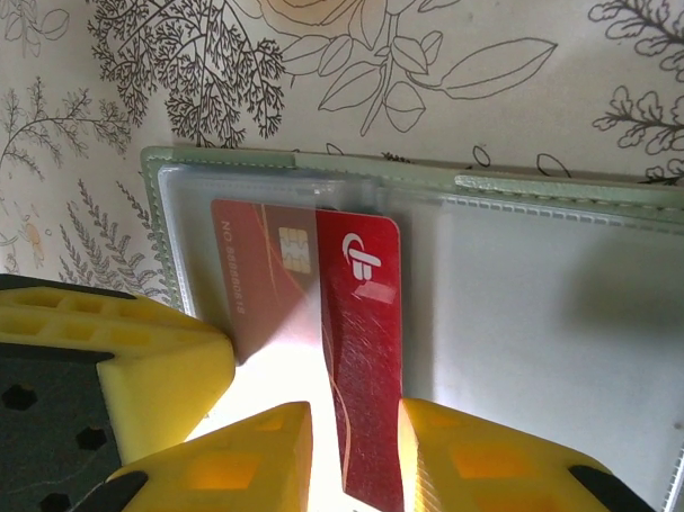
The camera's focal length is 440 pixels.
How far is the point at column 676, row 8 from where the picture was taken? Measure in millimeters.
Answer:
62
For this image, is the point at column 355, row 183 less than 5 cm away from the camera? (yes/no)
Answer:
no
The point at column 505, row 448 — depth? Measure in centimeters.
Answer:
7.0
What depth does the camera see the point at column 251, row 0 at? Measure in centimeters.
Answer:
10.2
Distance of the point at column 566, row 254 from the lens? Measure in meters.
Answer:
0.078
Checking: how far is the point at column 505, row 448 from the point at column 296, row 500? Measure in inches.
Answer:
1.4
